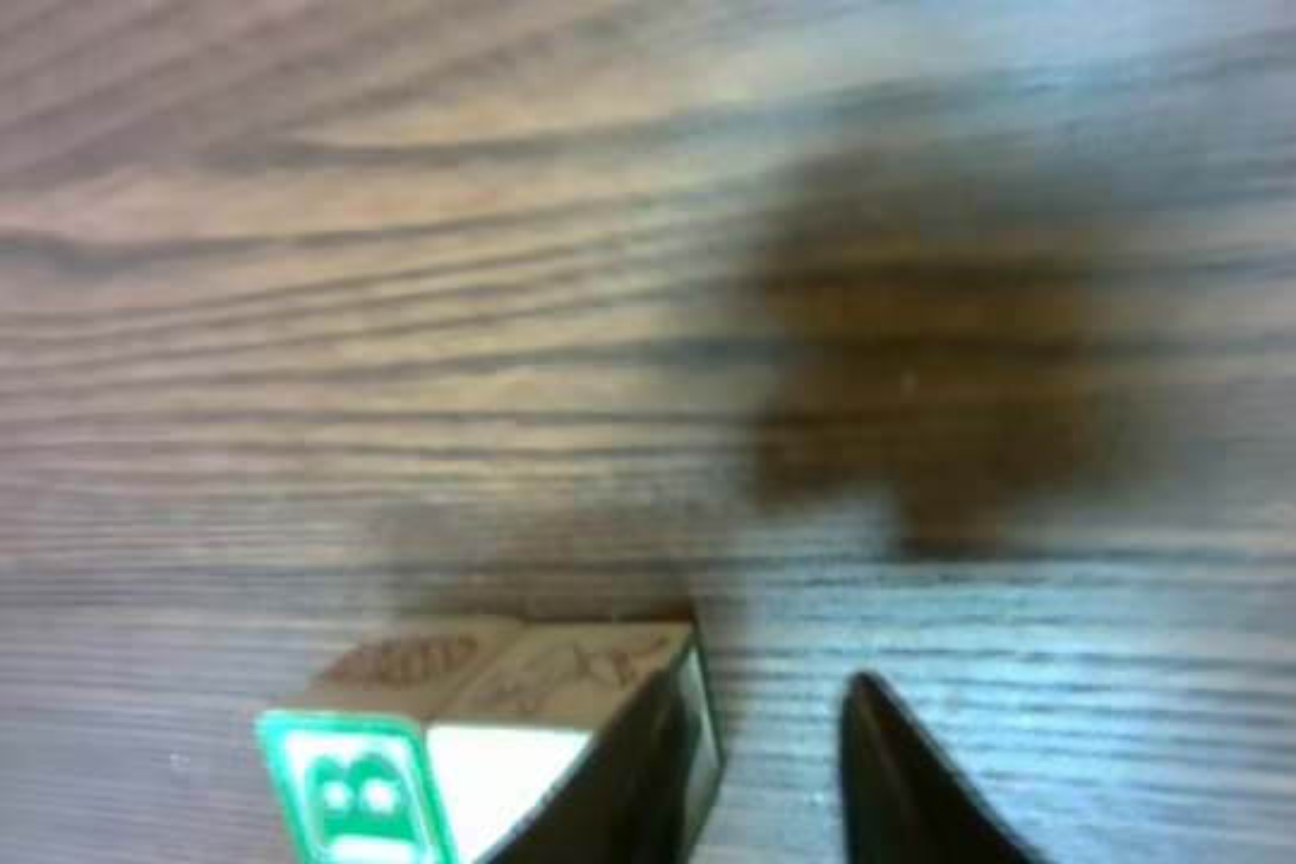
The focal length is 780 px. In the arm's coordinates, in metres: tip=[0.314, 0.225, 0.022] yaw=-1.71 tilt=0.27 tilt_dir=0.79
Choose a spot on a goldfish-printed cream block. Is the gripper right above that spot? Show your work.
Goldfish-printed cream block: pixel (438, 730)
Spot straight below the gripper: (797, 609)
Gap right in the picture ≈ -0.043 m
Gap up in the picture ≈ -0.009 m
Picture right, in the arm's axes = (cos(yaw), sin(yaw)) = (cos(-1.71), sin(-1.71)) = (-0.139, -0.990)
Picture up, in the arm's axes = (-sin(yaw), cos(yaw)) = (0.990, -0.139)
Move = gap right × picture right + gap up × picture up = -0.043 × (-0.139, -0.990) + (-0.009) × (0.990, -0.139) = (-0.003, 0.044) m
New position = tip + move = (0.314, 0.225) + (-0.003, 0.044) = (0.311, 0.269) m
Length of the move = √((-0.003)² + 0.044²) = 0.044 m
Lined up (within 0.02 m)? 0.044 ≥ 0.02, so no
